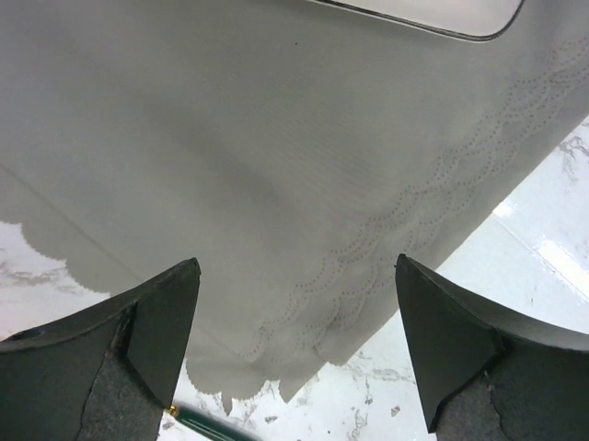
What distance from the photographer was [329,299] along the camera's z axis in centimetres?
26.2

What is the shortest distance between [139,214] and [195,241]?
4.1cm

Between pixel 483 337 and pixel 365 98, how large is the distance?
0.182 meters

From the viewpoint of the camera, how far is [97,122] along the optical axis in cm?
22.6

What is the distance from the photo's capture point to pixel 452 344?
9.3cm

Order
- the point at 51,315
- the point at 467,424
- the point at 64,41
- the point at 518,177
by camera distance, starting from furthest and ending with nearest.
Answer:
the point at 51,315
the point at 518,177
the point at 64,41
the point at 467,424

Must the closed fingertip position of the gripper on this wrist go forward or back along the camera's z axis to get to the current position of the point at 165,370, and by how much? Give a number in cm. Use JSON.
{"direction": "back", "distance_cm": 3.7}

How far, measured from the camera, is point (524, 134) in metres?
0.234

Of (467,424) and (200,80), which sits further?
(200,80)

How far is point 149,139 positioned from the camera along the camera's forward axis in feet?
0.755

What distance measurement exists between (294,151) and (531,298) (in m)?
0.215

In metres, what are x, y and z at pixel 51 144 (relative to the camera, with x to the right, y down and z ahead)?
(-0.159, -0.049, 0.228)

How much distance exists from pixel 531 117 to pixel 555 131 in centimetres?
2.0

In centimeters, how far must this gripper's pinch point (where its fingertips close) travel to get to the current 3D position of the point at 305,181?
10.2

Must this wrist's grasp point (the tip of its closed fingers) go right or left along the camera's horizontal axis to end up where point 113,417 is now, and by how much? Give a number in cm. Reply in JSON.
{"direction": "left", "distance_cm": 4.1}

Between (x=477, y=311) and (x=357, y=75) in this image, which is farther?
(x=357, y=75)

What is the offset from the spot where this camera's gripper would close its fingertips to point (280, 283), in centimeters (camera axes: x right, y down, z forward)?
(-1.2, 2.5, 10.9)

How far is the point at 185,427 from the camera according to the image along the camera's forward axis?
29.7 cm

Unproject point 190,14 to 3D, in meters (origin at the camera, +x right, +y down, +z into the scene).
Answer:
(-0.065, -0.123, 0.212)

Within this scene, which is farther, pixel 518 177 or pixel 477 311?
pixel 518 177

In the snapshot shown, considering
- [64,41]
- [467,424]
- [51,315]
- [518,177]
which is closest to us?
[467,424]

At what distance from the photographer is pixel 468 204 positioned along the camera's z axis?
0.246m

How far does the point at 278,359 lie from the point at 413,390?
0.391 feet

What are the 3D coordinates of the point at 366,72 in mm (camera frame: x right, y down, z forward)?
(41, -93, 223)

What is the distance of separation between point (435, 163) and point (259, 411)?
23.7 centimetres

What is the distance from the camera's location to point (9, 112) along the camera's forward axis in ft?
0.727

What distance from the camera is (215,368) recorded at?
0.278 metres
